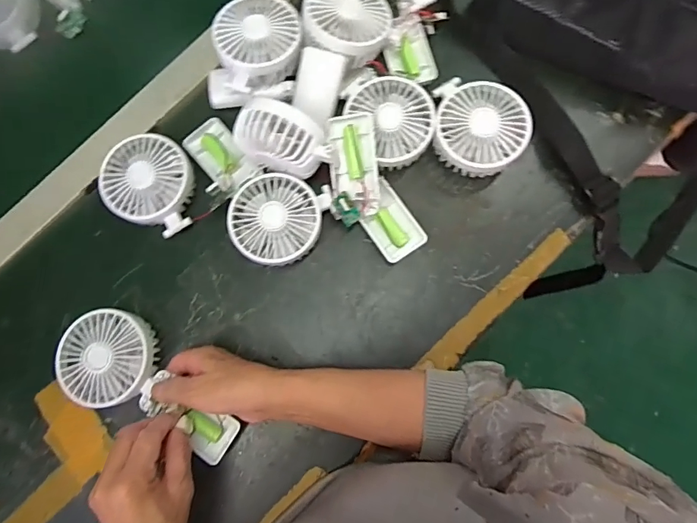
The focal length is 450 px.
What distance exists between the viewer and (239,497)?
418mm

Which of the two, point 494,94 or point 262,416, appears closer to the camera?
point 262,416

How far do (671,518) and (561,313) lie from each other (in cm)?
100.0

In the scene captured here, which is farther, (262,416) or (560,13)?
(560,13)

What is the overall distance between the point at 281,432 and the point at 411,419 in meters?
0.132

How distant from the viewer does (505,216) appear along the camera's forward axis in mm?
463

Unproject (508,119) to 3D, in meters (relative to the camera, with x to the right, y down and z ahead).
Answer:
(0.153, -0.137, 0.443)

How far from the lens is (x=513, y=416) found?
0.322 meters

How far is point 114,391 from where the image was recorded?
1.350 feet

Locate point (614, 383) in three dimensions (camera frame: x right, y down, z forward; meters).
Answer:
(0.636, 0.293, 1.115)

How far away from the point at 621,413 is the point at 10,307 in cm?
122.5

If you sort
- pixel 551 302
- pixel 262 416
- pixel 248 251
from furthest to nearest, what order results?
pixel 551 302 > pixel 248 251 > pixel 262 416

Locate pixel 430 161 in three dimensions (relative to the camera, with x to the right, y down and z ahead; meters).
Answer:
(0.085, -0.104, 0.476)

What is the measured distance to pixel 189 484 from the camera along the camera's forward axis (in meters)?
0.366

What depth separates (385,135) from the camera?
439mm

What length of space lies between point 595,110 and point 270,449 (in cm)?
47.2

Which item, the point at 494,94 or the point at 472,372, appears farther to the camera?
the point at 494,94

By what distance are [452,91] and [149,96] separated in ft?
1.048

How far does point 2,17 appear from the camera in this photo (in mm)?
461

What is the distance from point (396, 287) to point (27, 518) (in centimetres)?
42.0

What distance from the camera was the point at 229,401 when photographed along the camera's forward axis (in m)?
0.364

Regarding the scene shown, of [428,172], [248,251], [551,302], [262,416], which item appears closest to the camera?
[262,416]

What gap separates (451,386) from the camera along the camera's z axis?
375 millimetres
